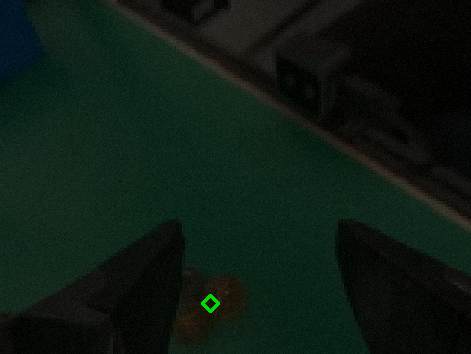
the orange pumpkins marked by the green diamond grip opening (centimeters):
2.2
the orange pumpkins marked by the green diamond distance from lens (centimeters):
20.6
